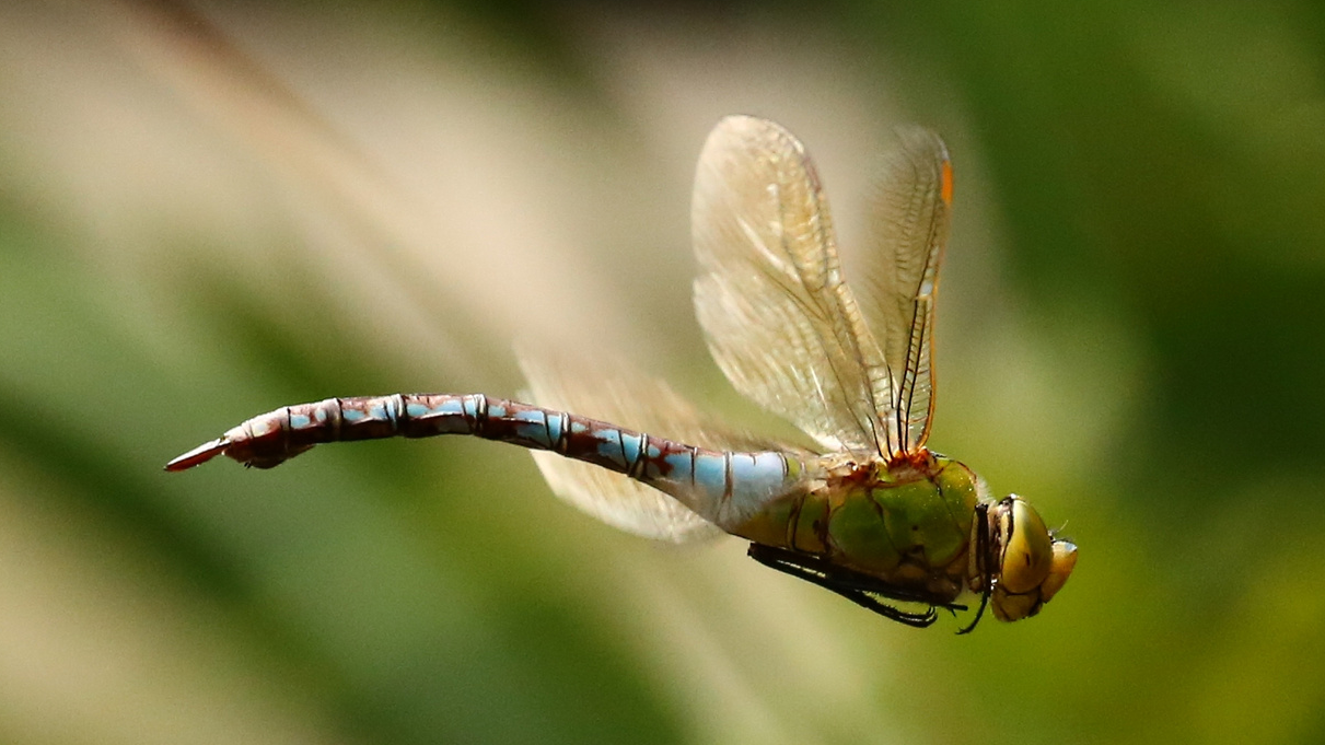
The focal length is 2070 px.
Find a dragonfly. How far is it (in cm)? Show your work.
Pixel: (792, 374)
Edge pixels: (174, 461), (1072, 547)
Span in the image = √((1072 − 174)² + (547 − 461)²) = 902 px
Real span ≈ 7.5 cm
Depth = focal length × real span / span in the image = 2070 × 7.5 / 902 = 17.2 cm
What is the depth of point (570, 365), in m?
0.167
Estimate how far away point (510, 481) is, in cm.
23.2
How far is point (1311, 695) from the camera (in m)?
0.211
